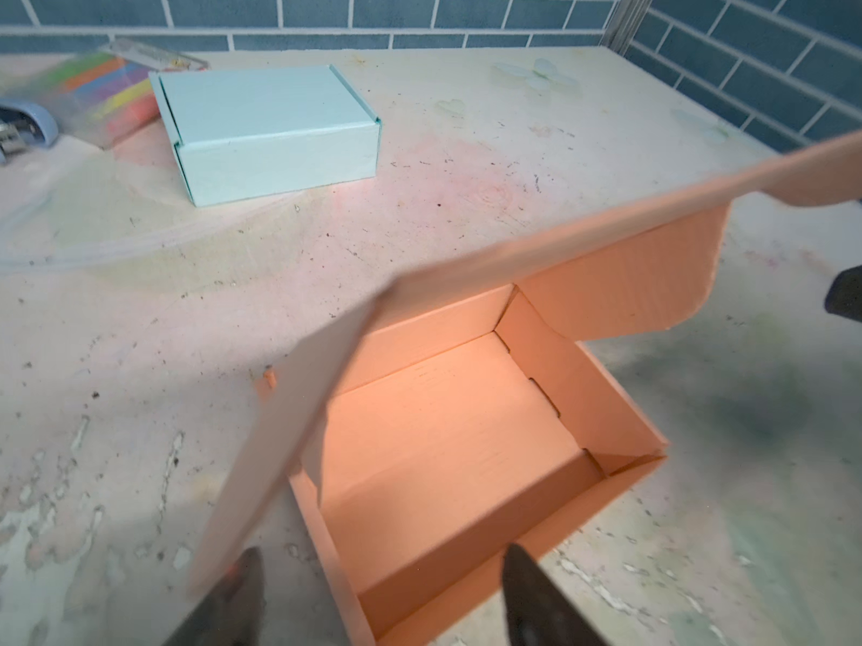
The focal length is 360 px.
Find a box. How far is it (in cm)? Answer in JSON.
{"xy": [269, 130], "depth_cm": 26.1}
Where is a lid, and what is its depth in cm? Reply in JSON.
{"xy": [225, 105], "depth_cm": 27.2}
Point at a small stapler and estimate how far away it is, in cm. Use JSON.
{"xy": [6, 123], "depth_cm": 26.8}
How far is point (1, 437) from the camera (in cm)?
17.1
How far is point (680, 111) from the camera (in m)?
0.502
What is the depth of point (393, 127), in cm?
37.6
